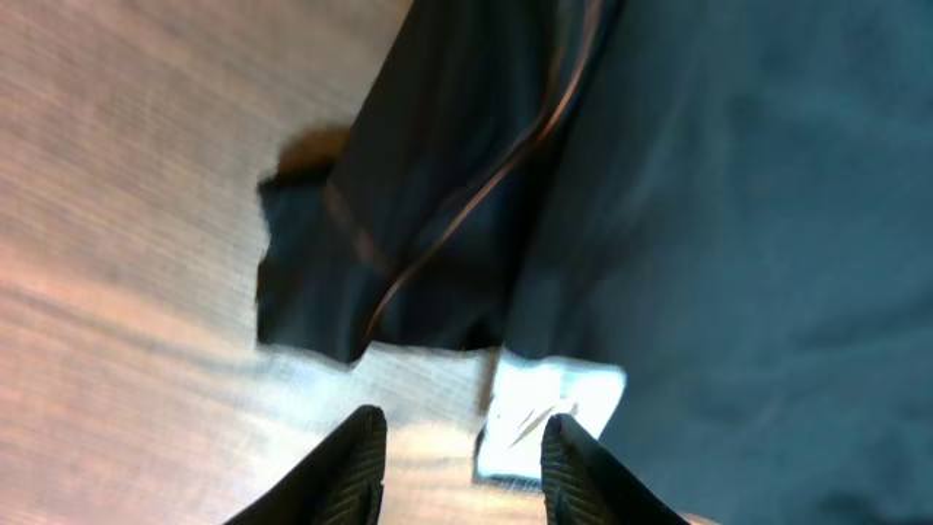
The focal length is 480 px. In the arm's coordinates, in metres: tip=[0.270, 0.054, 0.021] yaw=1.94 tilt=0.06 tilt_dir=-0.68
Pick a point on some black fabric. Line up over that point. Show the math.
Black fabric: pixel (691, 242)
Going straight down, the gripper lands at: (471, 338)
Error right in the image: about 0.051 m
Error up in the image: about 0.027 m
Image right, in the arm's axes = (cos(yaw), sin(yaw)) = (cos(1.94), sin(1.94)) = (-0.361, 0.933)
Image up, in the arm's axes = (-sin(yaw), cos(yaw)) = (-0.933, -0.361)
Move = error right * image right + error up * image up = 0.051 * (-0.361, 0.933) + 0.027 * (-0.933, -0.361) = (-0.044, 0.038) m
Goal = tip + move = (0.270, 0.054) + (-0.044, 0.038) = (0.226, 0.092) m
Length of the move = sqrt((-0.044)^2 + 0.038^2) = 0.058 m
Already lined up (within 0.02 m)? 0.058 >= 0.02, so no
